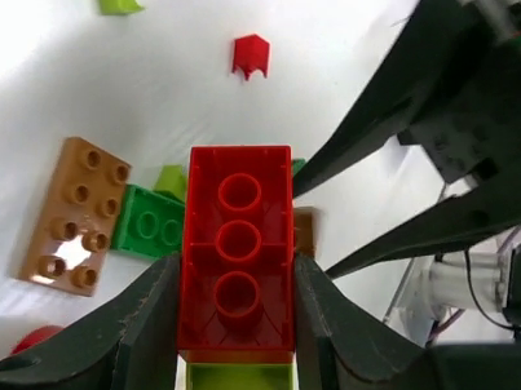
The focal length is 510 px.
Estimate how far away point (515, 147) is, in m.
0.198
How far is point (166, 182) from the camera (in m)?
0.260
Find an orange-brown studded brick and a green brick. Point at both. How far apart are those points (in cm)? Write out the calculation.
Orange-brown studded brick: at (83, 198), depth ≈ 21.8 cm
Green brick: at (149, 226), depth ≈ 24.7 cm
Difference across the image ≈ 2.6 cm
Depth difference = 24.7 - 21.8 = 2.9 cm
Total distance = √(difference across the image² + depth difference²) = √(2.6² + 2.9²) = 3.9 cm
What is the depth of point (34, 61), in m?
0.207
